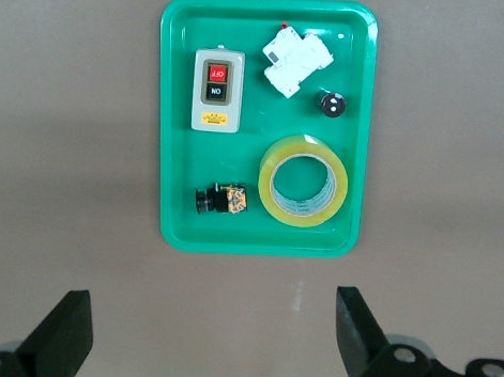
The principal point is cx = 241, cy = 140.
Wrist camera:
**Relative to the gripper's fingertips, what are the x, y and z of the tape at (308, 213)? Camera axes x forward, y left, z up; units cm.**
[36.5, -9.5, -3.1]

